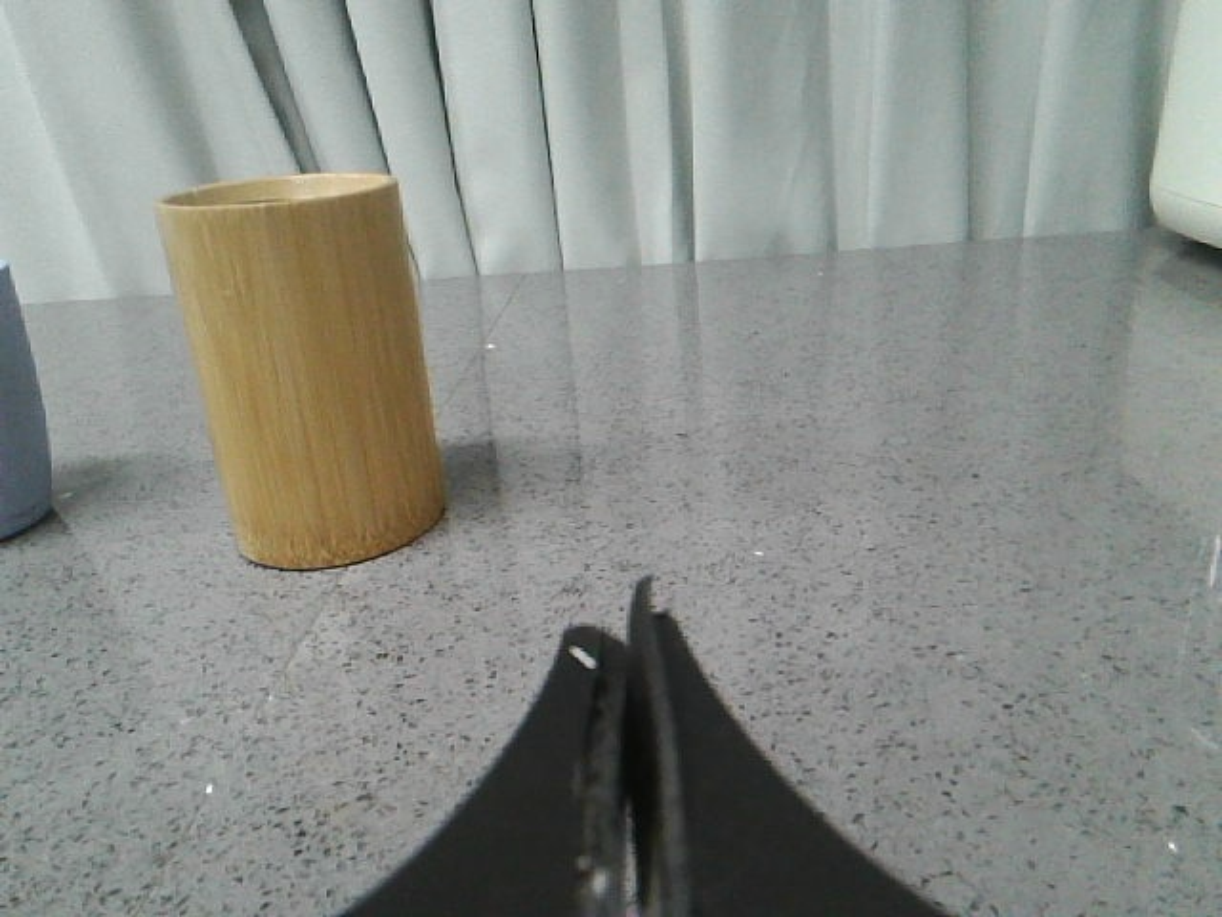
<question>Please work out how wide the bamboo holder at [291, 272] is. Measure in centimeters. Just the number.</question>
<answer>7.6</answer>
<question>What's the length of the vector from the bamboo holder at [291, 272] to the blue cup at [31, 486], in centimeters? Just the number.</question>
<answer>17.7</answer>
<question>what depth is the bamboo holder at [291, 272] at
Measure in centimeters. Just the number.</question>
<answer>30.3</answer>
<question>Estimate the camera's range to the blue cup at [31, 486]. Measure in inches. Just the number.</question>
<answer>15.4</answer>
